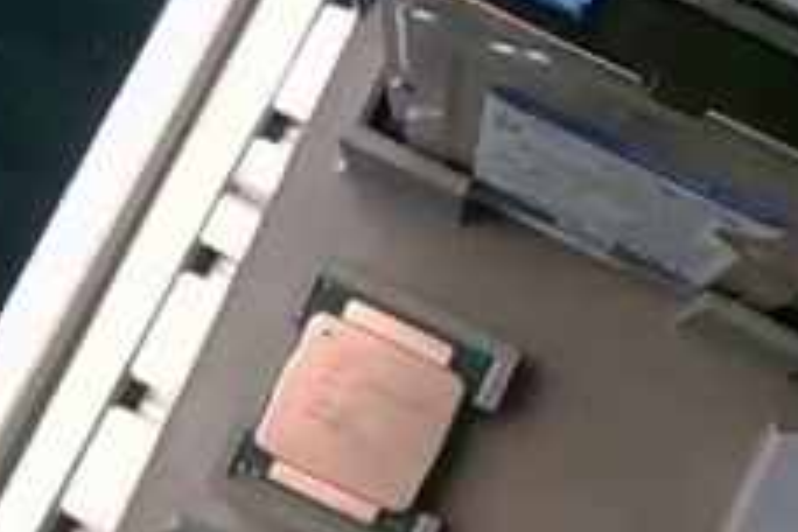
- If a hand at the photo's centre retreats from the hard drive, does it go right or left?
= left
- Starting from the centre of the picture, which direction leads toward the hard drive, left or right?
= right
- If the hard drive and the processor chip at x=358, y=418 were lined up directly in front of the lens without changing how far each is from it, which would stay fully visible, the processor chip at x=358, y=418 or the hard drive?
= the hard drive
